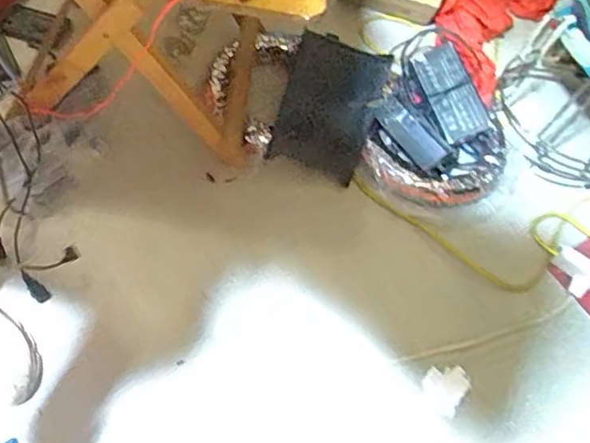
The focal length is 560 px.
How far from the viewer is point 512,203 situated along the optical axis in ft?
4.15

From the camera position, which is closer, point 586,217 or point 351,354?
point 351,354

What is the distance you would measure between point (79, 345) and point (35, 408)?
122 millimetres

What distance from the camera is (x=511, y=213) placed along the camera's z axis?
1.26m

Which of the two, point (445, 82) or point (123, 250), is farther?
point (445, 82)

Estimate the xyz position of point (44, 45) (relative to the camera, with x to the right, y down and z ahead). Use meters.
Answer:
(-0.603, -0.423, 1.266)

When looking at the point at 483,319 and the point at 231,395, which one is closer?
the point at 231,395

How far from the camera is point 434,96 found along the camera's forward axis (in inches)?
49.65

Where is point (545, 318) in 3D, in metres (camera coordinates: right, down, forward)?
(0.486, 0.185, 1.173)

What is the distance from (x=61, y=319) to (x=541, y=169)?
1.09m

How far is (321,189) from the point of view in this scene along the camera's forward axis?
122.5cm

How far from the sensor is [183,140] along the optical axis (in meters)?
1.19

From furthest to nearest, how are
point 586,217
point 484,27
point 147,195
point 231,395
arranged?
point 484,27, point 586,217, point 147,195, point 231,395

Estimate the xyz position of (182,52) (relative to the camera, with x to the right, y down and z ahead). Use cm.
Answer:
(-27.8, -41.7, 133.0)

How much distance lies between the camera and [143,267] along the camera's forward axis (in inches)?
43.27

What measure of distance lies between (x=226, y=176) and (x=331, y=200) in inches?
9.11

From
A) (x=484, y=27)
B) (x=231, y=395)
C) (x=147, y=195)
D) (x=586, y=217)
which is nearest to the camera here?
(x=231, y=395)

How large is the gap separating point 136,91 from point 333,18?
576 mm

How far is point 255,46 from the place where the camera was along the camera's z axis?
1.29 meters

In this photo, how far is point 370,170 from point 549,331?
1.522 ft

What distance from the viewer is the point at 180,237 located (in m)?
1.14

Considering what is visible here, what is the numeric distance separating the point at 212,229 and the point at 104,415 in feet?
1.33

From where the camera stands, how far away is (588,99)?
1414mm
